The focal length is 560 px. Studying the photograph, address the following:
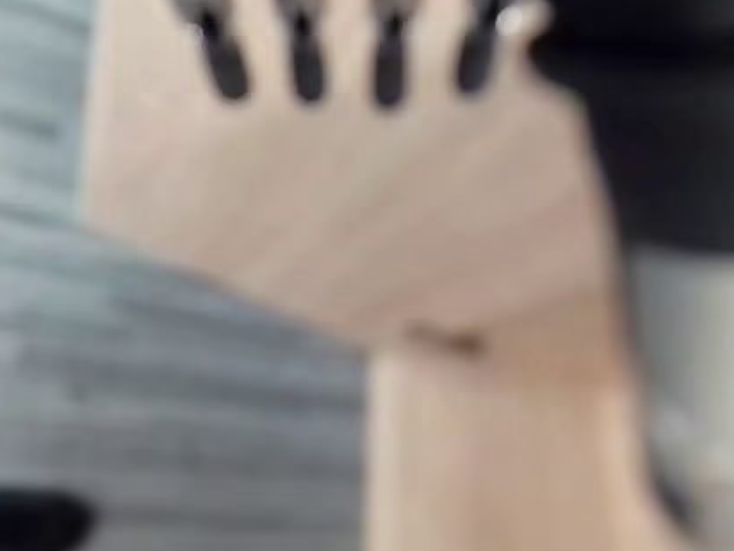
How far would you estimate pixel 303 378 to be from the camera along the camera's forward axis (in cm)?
66.1

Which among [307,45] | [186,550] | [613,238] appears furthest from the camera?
[186,550]

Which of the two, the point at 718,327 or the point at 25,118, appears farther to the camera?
the point at 25,118

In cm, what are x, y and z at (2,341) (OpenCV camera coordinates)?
(-33.9, 6.2, 51.4)

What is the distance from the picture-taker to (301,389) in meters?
0.66

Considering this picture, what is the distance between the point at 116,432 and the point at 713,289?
1.909 feet

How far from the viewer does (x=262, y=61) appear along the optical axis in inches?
14.92

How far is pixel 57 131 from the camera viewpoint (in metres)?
0.58

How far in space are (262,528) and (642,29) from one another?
63.9cm

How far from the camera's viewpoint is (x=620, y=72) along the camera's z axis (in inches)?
2.33

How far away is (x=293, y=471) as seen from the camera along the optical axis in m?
0.63

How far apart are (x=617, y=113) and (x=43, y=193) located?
1.994ft

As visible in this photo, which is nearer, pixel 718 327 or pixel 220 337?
pixel 718 327

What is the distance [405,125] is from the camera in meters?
0.39

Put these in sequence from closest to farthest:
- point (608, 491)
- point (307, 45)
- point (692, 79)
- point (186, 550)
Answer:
point (692, 79), point (307, 45), point (186, 550), point (608, 491)

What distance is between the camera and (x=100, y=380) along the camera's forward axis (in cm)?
54.8

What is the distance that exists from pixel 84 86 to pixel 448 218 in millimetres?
413

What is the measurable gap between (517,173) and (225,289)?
0.37 metres

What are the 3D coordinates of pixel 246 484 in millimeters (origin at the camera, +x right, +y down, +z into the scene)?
(-134, 233, 600)

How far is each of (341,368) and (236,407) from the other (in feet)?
0.47

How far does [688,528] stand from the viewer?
0.300 feet

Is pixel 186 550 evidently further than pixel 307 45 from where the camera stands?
Yes

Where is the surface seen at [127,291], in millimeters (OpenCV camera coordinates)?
(-249, 18, 579)
